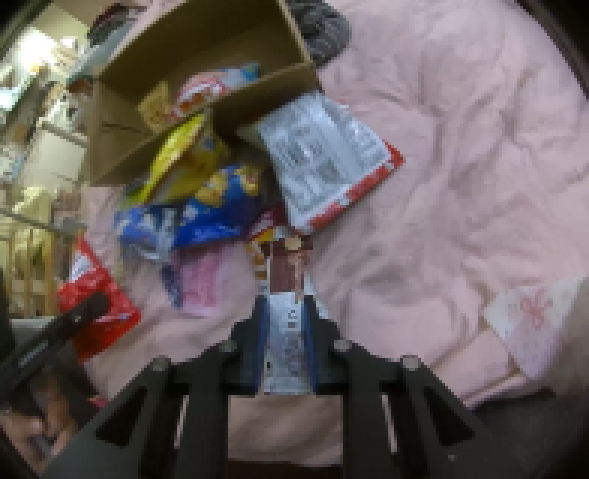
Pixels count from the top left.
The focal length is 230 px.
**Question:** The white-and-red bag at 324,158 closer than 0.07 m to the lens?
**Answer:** no

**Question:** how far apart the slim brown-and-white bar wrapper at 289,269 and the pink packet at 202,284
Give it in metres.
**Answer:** 0.110 m

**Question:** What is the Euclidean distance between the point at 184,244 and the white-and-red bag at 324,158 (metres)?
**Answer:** 0.124 m

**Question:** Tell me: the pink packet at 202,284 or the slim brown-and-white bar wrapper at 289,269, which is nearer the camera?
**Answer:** the slim brown-and-white bar wrapper

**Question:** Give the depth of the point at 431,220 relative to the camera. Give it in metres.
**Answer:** 0.137 m

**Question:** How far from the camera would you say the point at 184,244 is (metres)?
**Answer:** 0.170 m

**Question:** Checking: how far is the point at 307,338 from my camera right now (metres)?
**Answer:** 0.090 m

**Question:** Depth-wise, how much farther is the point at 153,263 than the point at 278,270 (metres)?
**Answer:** 0.105 m

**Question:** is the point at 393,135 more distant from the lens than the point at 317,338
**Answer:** yes

